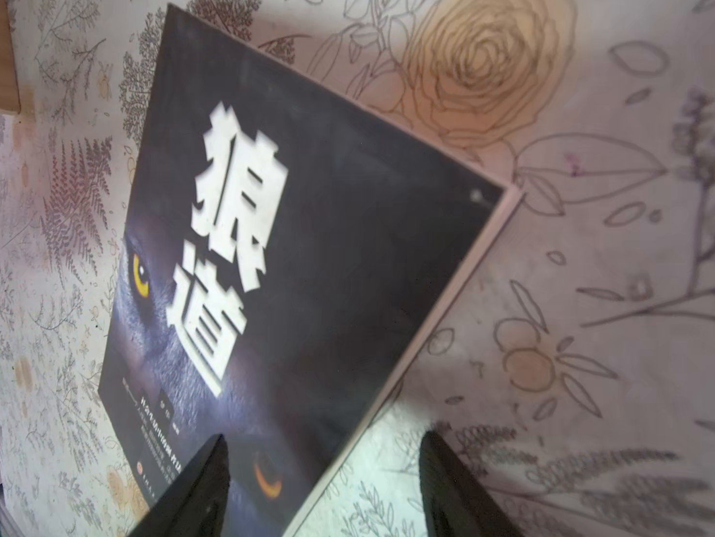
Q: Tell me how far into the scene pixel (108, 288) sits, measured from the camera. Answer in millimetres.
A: 205
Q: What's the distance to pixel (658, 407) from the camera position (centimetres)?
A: 7.6
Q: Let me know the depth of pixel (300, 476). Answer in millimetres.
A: 122
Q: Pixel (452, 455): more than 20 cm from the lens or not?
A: No.
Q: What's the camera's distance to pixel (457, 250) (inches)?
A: 3.4
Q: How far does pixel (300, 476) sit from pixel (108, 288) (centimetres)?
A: 17.9
